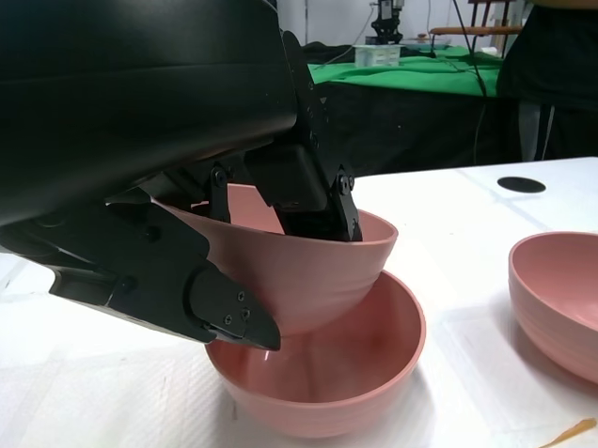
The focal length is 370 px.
Prompt: what depth is the held bowl seen at (308,270) at
No need to be exact.
Response: Approx. 13 centimeters

Prompt: What's the camera's distance to the surface at (300,281)? No need to be exact.
Response: Approx. 13 centimeters

Prompt: Give me the depth of the surface at (330,391). No need to be exact.
Response: Approx. 22 centimeters

Prompt: Which of the surface at (339,297) and the surface at (184,332) is at the greater distance from the camera?
Response: The surface at (339,297)

Prompt: Depth reading at the surface at (547,293)? No need to be exact.
Response: Approx. 28 centimeters

Prompt: How far does the surface at (464,386) lie from the point of view of this shot? No need to be exact.
Response: Approx. 23 centimeters

Prompt: distance camera the surface at (346,124)
No need to be exact.
Response: Approx. 85 centimeters

Prompt: Could you work out the distance between the surface at (547,293) and the surface at (300,281)? No need to be exact.
Response: Approx. 24 centimeters

